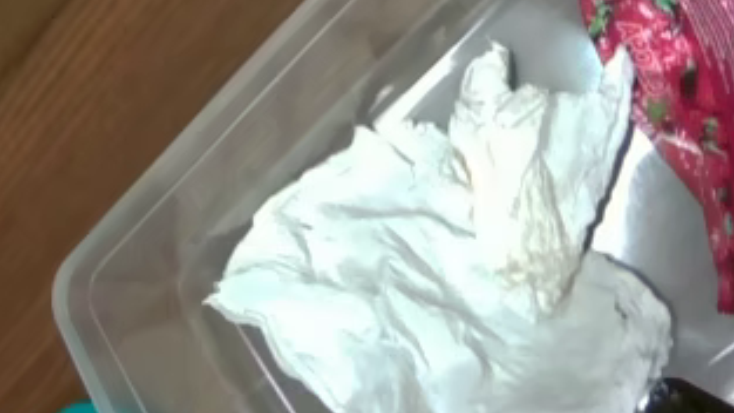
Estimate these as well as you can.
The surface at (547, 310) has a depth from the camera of 298 mm.
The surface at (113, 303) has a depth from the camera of 322 mm.
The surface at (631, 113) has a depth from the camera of 302 mm.
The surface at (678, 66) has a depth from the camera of 298 mm.
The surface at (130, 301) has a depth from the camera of 335 mm.
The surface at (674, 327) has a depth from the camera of 306 mm.
